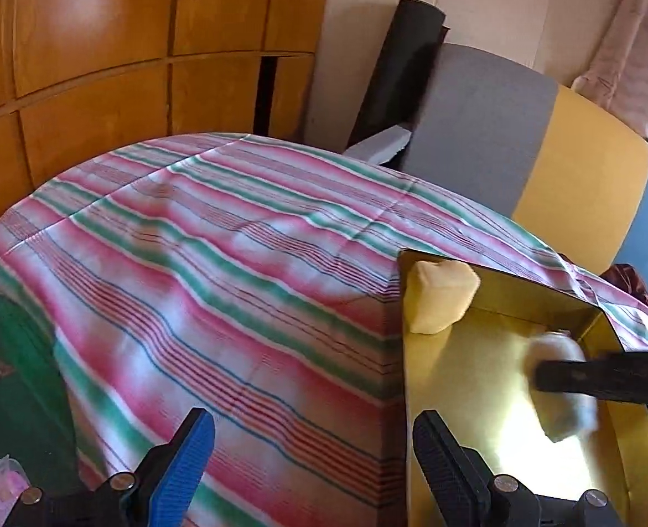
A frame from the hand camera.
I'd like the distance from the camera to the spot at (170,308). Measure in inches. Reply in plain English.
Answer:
10.3 inches or so.
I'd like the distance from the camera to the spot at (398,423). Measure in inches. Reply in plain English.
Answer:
7.2 inches or so.
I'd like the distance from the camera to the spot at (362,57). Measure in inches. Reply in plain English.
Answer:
46.1 inches or so.
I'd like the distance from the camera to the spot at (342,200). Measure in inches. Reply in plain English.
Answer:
18.8 inches or so.
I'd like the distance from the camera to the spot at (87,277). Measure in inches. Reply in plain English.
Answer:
11.1 inches or so.
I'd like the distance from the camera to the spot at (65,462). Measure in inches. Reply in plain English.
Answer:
6.0 inches or so.
